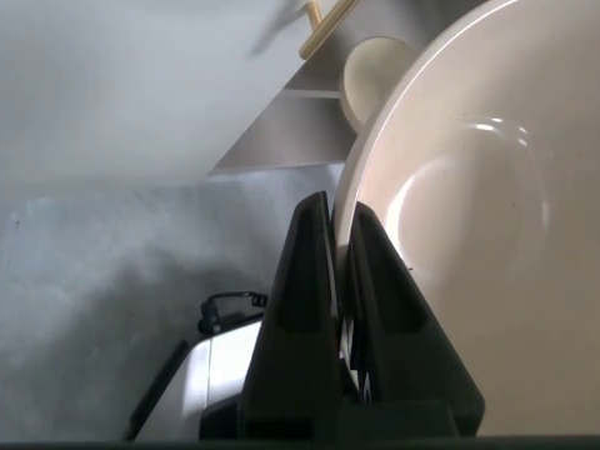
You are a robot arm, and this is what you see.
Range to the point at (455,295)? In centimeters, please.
It's roughly 16.7 centimeters from the lens.
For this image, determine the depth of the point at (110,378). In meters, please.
0.733 meters from the camera.
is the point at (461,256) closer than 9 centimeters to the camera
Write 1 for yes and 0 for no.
0
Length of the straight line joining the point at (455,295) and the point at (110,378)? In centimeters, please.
Roughly 74.0 centimeters in a straight line.
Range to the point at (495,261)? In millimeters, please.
Maybe 170 millimeters.
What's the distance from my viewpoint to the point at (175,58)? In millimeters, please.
352 millimeters.
